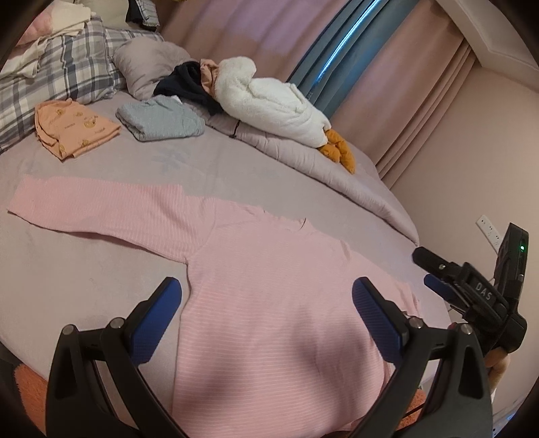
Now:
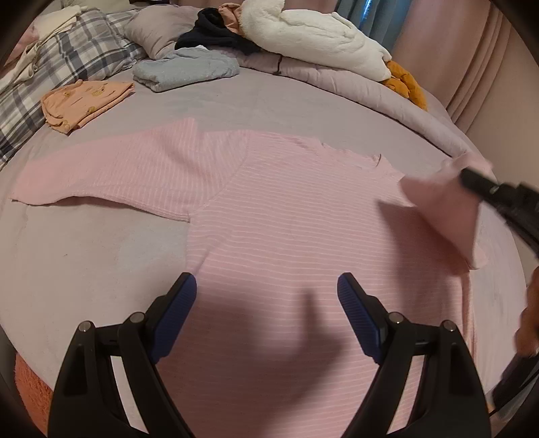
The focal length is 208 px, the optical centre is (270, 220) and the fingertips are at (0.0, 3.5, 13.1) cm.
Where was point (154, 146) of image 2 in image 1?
[150, 201]
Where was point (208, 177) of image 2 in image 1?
[194, 233]
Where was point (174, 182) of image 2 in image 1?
[171, 234]
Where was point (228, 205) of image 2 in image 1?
[209, 255]
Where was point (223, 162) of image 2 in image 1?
[202, 222]
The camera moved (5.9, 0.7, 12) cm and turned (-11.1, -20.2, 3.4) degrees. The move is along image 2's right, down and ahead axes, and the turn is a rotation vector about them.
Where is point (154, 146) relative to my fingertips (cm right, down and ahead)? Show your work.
Match in image 1: (150, 201)
Lens distortion: large, but it has little effect on this depth
Corrected for the turn = (150, 201) rotated by (11.1, 20.2, -3.4) degrees = (230, 168)
Shift in x = 230 − 154 = 76 px
Pixels from centre = 230 − 270 = -40 px
Depth = (focal length × move right − pixels from centre × move ahead) ÷ shift = (208 × 5.9 − (-40) × 12) ÷ 76 = (1227.2 − (-480)) ÷ 76 = 1707.2 ÷ 76 = 22.5 cm
Right of the camera ≈ -14.9 cm
Down from the camera ≈ -9.6 cm
From the fingertips = (right, down, depth) − fingertips = (-14.9, -9.6, 22.5) − (0.0, 3.5, 13.1) = (-14.9, -13.1, 9.4) cm
Between the fingers? no
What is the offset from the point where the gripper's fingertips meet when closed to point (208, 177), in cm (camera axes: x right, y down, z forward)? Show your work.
Match in image 1: (194, 233)
Lens distortion: small
Corrected for the turn = (194, 233) rotated by (11.1, 20.2, -3.4) degrees = (270, 195)
Shift in x = 270 − 208 = 62 px
Pixels from centre = 270 − 270 = 0 px
Depth = (focal length × move right − pixels from centre × move ahead) ÷ shift = (208 × 5.9 − 0 × 12) ÷ 62 = (1227.2 − 0) ÷ 62 = 1227.2 ÷ 62 = 19.8 cm
Right of the camera ≈ -6.2 cm
Down from the camera ≈ -4.4 cm
From the fingertips = (right, down, depth) − fingertips = (-6.2, -4.4, 19.8) − (0.0, 3.5, 13.1) = (-6.2, -7.9, 6.7) cm
Between the fingers? no
